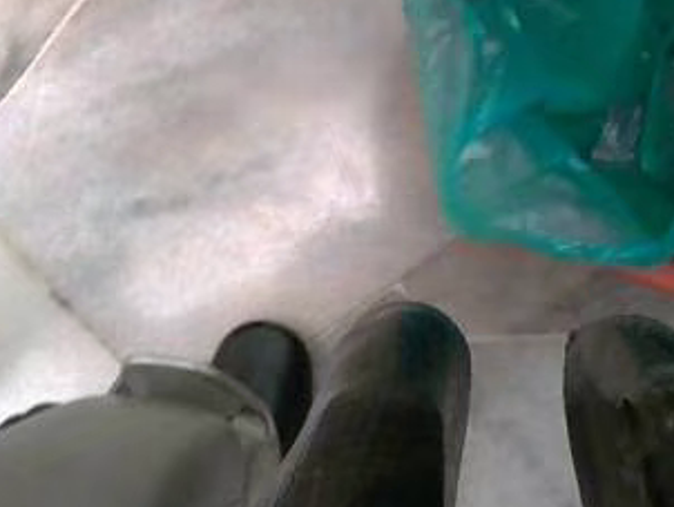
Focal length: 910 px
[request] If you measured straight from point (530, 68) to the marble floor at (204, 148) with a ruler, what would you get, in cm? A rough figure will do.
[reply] 34 centimeters.
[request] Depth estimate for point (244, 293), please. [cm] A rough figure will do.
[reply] 63 centimeters.
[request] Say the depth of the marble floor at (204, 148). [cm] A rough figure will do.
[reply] 63 centimeters.
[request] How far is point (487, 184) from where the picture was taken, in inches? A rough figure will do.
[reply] 13 inches.
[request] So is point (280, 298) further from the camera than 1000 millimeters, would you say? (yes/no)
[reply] No.
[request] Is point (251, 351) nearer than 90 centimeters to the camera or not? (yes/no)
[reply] Yes.
